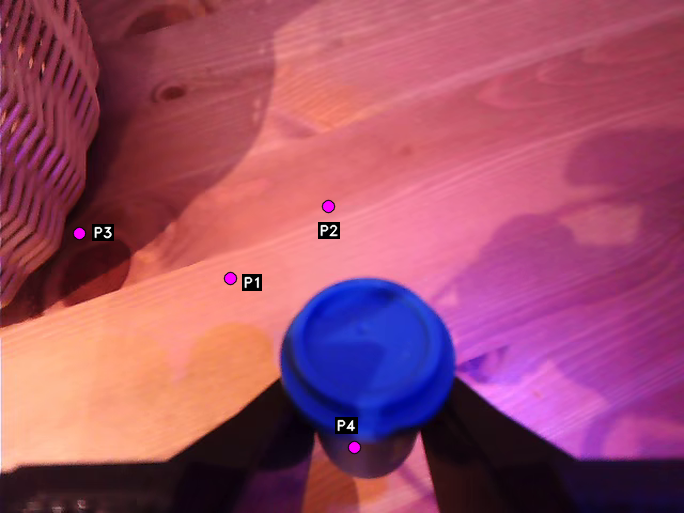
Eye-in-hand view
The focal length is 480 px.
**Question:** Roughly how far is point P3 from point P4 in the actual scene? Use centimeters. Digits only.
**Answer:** 21.7

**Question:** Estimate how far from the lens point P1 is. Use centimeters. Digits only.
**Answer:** 24.4

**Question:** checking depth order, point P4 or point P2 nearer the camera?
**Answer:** point P4

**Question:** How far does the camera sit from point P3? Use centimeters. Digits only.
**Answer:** 24.9

